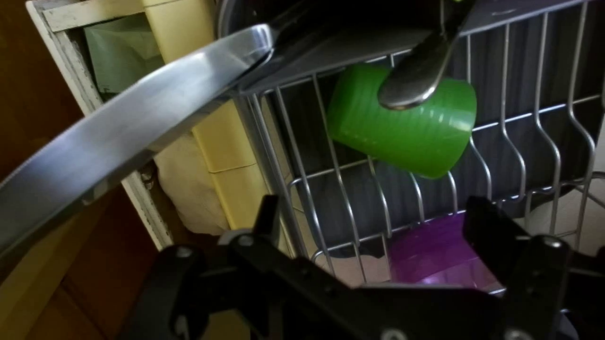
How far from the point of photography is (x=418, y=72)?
0.137m

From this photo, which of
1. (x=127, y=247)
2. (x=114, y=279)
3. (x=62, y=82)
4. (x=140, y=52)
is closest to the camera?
(x=140, y=52)

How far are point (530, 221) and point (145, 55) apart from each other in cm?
47.1

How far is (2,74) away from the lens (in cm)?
110.6

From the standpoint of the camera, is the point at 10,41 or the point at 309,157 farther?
the point at 10,41

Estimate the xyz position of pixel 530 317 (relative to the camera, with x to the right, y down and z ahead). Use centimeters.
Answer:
(4.8, 3.1, 7.4)

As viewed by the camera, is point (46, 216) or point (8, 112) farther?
point (8, 112)

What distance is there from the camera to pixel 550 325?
72mm

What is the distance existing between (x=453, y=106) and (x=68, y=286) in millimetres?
865

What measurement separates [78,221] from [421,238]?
821 mm

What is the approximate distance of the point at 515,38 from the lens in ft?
0.929

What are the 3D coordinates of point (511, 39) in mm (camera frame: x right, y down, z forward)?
(168, -107, 283)

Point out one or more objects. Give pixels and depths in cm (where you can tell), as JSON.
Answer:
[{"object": "metal utensil handle", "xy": [411, 88], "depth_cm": 13.0}, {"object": "green cup", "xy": [401, 132]}]

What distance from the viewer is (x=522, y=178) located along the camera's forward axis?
31.3 cm

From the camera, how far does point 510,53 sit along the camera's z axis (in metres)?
0.288

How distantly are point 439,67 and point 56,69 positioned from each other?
1.337 meters

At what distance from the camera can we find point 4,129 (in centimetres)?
118.3

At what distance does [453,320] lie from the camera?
0.274 ft
